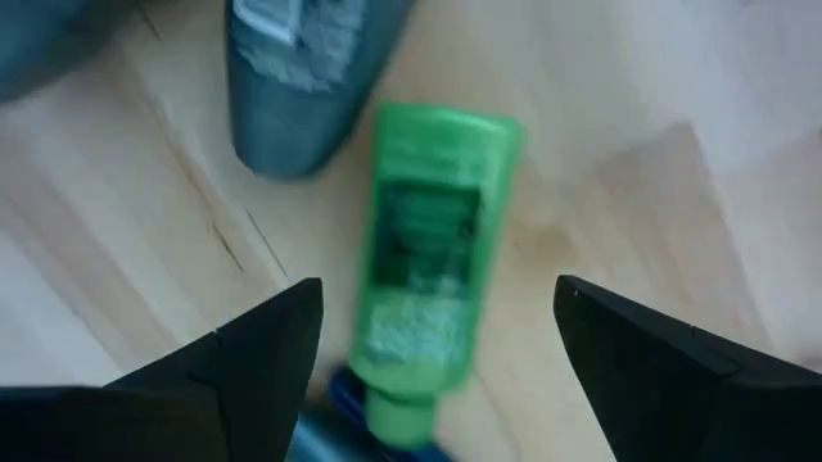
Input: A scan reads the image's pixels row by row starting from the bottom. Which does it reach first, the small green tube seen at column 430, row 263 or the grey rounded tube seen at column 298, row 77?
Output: the small green tube
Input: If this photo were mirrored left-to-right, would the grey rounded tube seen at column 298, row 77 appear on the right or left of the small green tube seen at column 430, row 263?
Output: right
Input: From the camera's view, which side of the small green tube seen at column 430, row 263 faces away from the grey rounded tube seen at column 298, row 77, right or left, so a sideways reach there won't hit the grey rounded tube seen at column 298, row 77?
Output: right
